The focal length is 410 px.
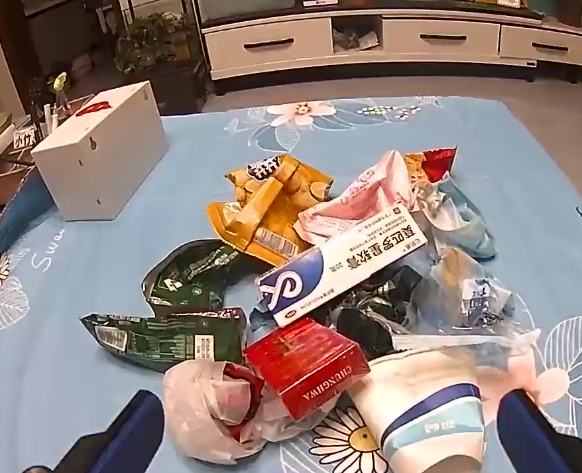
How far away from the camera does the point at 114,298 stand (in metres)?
0.378

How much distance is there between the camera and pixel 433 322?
0.280 metres

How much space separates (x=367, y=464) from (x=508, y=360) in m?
0.134

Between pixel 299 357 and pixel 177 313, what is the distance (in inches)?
4.36

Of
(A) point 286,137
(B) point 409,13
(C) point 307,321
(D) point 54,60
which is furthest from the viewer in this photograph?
(D) point 54,60

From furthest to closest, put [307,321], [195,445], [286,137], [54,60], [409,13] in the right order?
[54,60] > [409,13] > [286,137] > [307,321] > [195,445]

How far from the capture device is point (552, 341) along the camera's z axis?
0.887 ft

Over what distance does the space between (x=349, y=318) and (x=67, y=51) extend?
3.613 m

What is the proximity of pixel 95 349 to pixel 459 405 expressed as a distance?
305mm

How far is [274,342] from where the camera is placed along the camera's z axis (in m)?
0.273

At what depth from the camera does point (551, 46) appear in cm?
164.3

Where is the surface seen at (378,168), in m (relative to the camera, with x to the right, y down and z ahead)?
(0.079, -0.062, 0.363)

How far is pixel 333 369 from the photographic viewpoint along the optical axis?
22.2 cm

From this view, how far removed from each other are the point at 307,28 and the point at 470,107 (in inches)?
53.86

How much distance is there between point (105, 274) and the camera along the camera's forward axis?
0.409m

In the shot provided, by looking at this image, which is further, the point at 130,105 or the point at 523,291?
the point at 130,105

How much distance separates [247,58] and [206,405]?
186.4 cm

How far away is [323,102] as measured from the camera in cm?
65.2

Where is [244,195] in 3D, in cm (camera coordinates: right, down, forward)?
(-4.4, -4.0, 39.0)

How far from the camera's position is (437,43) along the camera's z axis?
1727mm

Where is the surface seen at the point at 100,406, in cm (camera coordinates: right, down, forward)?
(-15.9, 13.3, 28.7)

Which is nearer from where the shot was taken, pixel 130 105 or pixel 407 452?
pixel 407 452

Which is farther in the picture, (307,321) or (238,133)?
(238,133)
